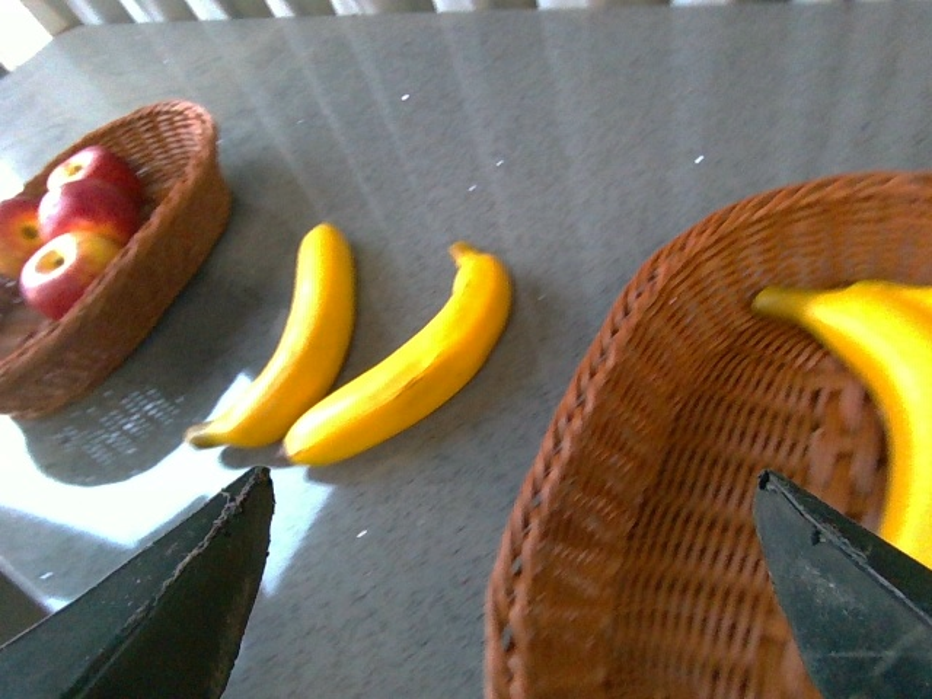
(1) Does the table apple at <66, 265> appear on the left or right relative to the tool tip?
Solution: Left!
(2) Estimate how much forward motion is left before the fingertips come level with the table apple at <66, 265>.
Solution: I'd say 32.0 centimeters.
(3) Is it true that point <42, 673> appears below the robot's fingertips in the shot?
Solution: Yes.
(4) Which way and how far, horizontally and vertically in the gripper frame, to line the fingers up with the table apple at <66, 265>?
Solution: Go 30.1 centimeters left and 8.4 centimeters down.
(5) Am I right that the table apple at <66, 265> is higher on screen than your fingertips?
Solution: Yes.
